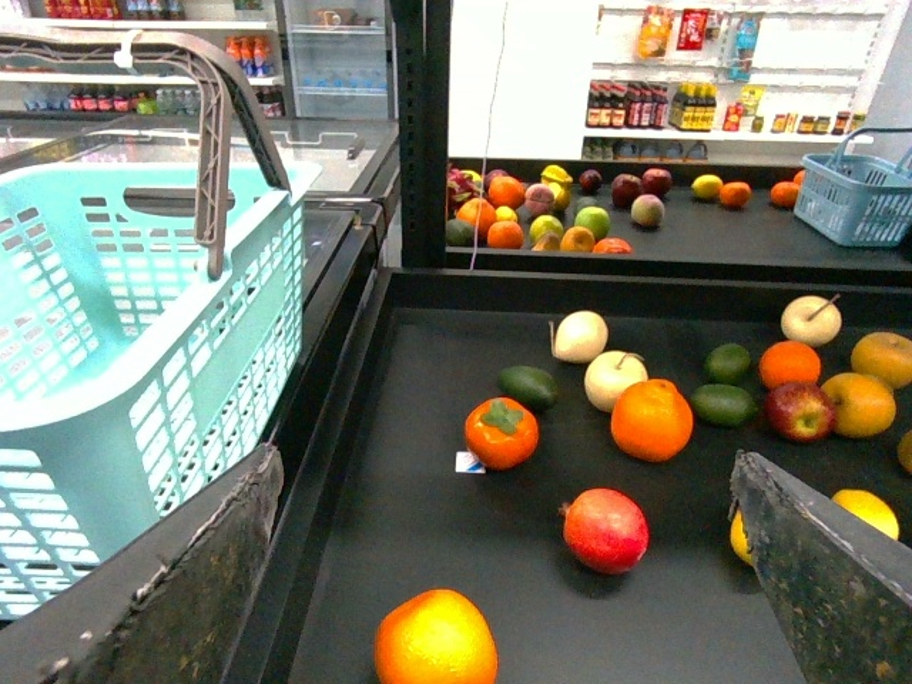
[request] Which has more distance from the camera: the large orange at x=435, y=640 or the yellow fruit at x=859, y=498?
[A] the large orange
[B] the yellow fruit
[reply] B
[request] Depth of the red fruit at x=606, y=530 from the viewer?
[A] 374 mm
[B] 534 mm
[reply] B
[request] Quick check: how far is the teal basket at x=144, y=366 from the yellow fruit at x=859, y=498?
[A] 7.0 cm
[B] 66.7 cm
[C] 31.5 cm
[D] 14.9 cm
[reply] B
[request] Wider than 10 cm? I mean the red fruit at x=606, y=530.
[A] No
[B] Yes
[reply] A
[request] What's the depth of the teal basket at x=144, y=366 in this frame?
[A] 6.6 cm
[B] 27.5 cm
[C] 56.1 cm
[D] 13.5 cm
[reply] B
